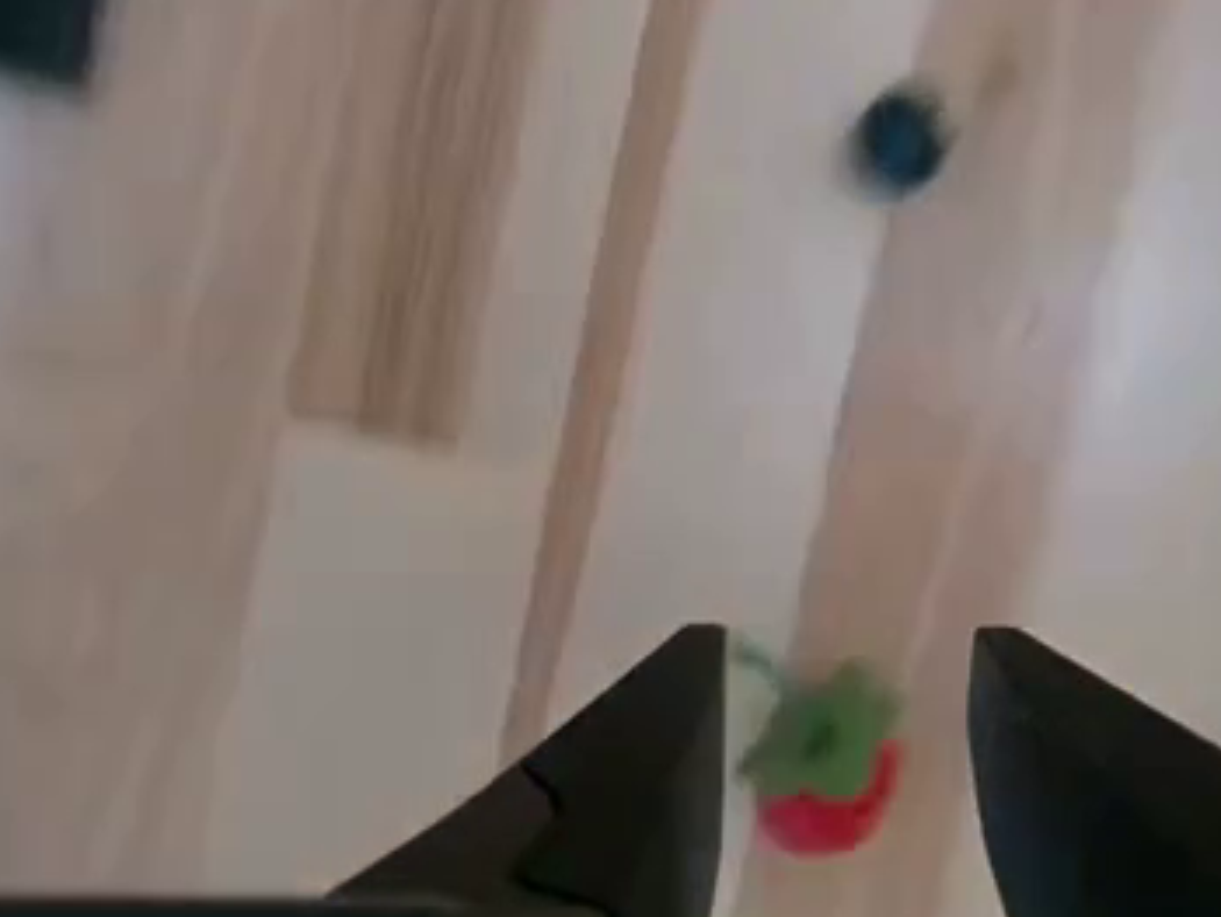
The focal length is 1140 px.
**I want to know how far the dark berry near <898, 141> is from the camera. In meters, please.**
0.182m

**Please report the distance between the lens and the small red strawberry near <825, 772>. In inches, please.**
7.1in

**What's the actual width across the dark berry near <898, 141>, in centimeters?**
1.9cm

